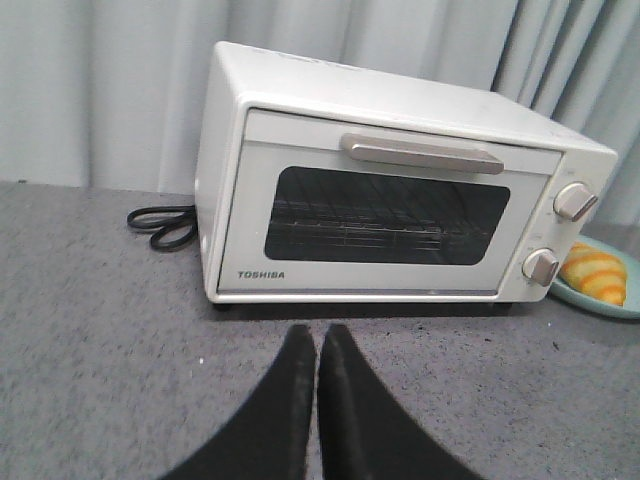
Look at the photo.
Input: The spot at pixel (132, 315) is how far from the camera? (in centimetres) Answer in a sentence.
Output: The depth is 41.8 centimeters.
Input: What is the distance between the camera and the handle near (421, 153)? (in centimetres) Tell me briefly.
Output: 37.7 centimeters or so.
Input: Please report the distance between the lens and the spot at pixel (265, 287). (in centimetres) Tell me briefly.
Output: Roughly 42.1 centimeters.
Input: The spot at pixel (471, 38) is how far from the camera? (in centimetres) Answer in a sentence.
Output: The depth is 65.4 centimeters.
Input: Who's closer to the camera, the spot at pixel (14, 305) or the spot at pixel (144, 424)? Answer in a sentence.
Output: The spot at pixel (144, 424) is closer to the camera.
